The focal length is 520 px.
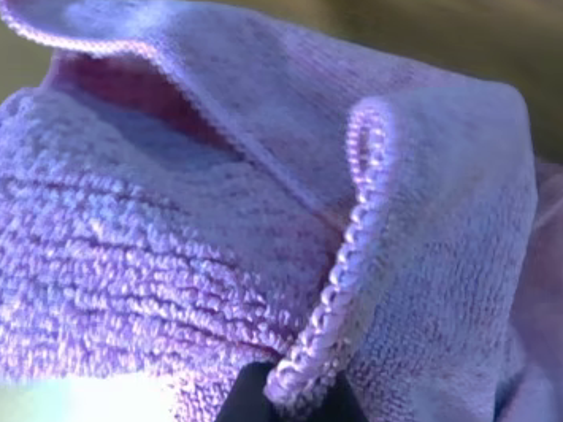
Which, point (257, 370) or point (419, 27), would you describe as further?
point (419, 27)

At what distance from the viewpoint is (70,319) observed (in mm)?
98

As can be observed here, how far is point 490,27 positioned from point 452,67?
0.081ft

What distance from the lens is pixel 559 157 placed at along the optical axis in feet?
0.769

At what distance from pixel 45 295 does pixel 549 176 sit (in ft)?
0.713

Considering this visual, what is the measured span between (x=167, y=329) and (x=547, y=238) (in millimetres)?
199

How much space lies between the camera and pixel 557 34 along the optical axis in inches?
9.14

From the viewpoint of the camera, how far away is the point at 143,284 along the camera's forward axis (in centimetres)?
9.7

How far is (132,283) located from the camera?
0.097 m

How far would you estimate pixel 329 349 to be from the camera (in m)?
0.079

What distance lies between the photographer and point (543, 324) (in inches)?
9.31

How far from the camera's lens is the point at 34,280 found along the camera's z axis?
98 millimetres

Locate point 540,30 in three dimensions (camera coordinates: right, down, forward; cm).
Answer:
(12.0, -8.4, 23.4)

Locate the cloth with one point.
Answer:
[176,241]

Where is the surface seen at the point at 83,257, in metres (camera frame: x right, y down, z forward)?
(-0.037, 0.009, 0.097)

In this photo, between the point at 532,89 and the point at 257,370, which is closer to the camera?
the point at 257,370

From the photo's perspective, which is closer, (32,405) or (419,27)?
(419,27)
